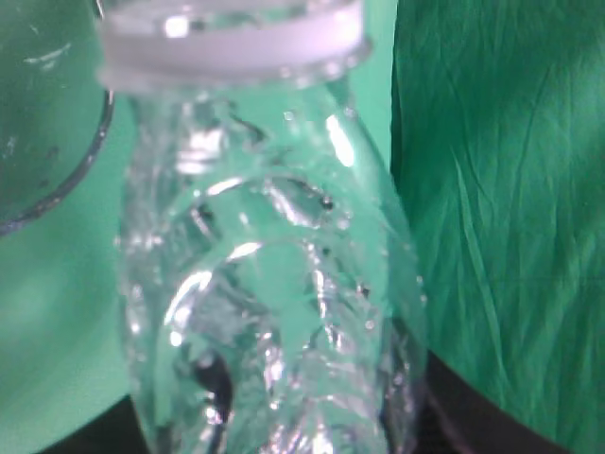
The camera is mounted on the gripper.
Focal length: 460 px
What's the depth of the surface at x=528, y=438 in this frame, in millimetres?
Estimated at 68 mm.
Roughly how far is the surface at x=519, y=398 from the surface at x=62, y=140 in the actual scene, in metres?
They're about 0.38 m apart.
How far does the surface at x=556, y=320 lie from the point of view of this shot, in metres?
About 0.38 m.
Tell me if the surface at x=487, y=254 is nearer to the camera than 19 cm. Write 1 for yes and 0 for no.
0
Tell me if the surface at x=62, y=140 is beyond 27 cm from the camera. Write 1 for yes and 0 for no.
0
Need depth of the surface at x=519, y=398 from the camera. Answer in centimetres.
Depth: 38 cm.
